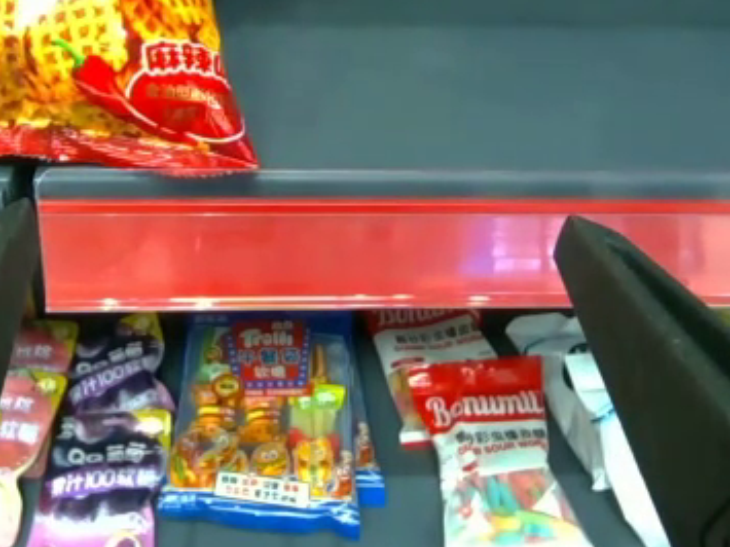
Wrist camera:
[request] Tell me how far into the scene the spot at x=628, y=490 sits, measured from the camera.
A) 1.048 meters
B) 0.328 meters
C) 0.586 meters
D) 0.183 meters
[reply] C) 0.586 meters
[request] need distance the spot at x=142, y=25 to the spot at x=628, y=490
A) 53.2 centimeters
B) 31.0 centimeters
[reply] A) 53.2 centimeters
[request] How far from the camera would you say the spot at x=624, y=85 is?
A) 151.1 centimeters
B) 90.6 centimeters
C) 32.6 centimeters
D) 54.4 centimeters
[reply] C) 32.6 centimeters
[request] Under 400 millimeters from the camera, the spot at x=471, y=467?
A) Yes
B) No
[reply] B) No
